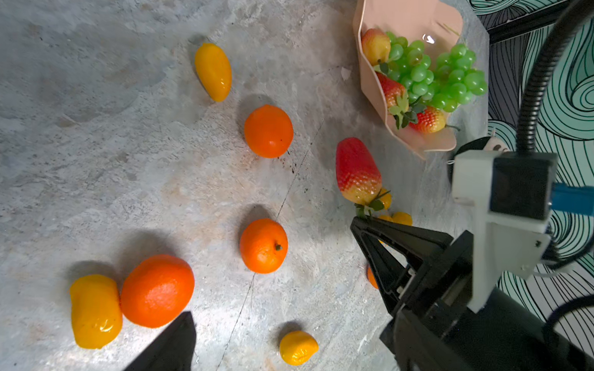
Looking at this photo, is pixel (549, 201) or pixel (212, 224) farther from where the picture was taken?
Pixel (212, 224).
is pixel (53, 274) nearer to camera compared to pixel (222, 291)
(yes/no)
Yes.
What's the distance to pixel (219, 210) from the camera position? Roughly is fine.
~0.21 meters.
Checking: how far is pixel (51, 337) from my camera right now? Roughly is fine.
~0.15 meters.
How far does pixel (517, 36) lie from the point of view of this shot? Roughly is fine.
~0.67 meters.
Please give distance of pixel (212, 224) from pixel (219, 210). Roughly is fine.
~0.01 meters.
